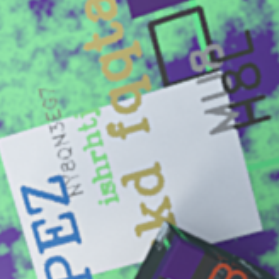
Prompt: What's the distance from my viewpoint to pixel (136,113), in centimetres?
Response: 23.2 centimetres.

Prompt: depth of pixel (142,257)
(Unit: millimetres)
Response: 232 millimetres.

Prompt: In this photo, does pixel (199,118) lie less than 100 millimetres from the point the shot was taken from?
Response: No.

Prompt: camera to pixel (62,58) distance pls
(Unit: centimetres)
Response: 23.1 centimetres.

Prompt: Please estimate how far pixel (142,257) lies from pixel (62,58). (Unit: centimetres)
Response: 9.1 centimetres.

